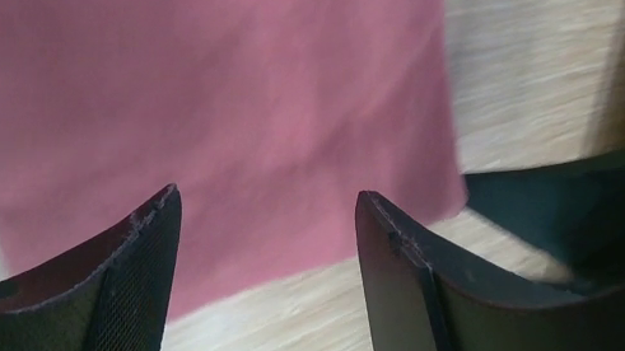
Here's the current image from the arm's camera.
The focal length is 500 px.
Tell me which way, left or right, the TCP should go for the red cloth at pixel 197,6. left
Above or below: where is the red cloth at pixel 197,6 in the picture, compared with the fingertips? above
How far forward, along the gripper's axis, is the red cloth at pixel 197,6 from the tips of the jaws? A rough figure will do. ~0.08 m
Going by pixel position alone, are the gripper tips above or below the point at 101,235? above
